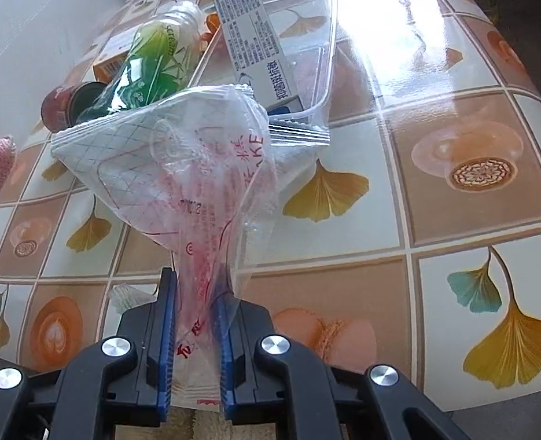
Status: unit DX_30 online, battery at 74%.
Input: What's nearer the camera in this picture, the spot at pixel 418,32 or the spot at pixel 416,291? Return JSON.
Output: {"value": "spot at pixel 416,291"}
Input: The spot at pixel 243,161 and the spot at pixel 495,195: which of them is farther from the lens? Return JSON.
Output: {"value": "spot at pixel 495,195"}
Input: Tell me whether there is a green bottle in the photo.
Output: Yes, a green bottle is lying near the top left.
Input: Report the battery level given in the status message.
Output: 74%
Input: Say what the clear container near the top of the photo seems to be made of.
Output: It seems to be made of clear, rigid plastic.
Input: At what distance from the camera does the table at 455,249 appear, in cm? Return JSON.
Output: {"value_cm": 16.7}
Input: Estimate depth: the spot at pixel 320,281. Report lengths in cm. Return JSON.
Output: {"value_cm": 18.6}
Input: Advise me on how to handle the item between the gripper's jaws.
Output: Hold it firmly but gently, as it is thin and flexible and could slip or tear.
